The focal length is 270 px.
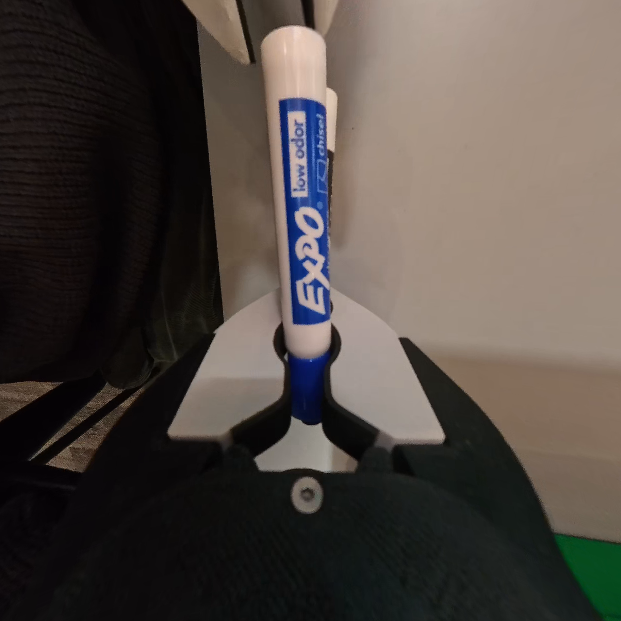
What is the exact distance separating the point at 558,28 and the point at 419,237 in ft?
0.37

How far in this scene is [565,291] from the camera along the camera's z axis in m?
0.17

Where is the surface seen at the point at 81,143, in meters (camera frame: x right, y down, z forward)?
(-0.132, -0.097, 0.155)

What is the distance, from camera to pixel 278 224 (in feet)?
0.28

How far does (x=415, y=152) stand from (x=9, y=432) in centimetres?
42.6

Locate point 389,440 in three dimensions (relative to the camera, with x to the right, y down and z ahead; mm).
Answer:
(18, 30, 65)

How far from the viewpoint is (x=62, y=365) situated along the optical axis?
0.24 m

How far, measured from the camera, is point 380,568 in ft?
0.14

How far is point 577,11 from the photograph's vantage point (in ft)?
0.42

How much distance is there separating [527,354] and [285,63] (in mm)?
205

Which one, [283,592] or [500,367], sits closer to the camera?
[283,592]

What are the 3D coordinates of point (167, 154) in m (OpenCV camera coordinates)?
(-0.103, -0.113, 0.194)

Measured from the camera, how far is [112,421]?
1.19 m

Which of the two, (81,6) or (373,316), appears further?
(81,6)

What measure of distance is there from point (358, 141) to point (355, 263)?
7.0 cm

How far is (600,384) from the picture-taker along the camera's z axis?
0.584 ft

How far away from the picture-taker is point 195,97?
17.8 centimetres

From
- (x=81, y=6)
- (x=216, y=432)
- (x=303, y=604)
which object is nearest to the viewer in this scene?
(x=303, y=604)

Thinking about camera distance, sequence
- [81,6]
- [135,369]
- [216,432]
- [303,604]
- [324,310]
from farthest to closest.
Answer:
1. [135,369]
2. [81,6]
3. [324,310]
4. [216,432]
5. [303,604]

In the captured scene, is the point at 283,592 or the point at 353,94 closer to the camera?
the point at 283,592

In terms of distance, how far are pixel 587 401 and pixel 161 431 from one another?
9.80 inches

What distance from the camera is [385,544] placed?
4.6cm

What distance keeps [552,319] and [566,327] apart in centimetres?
1.0
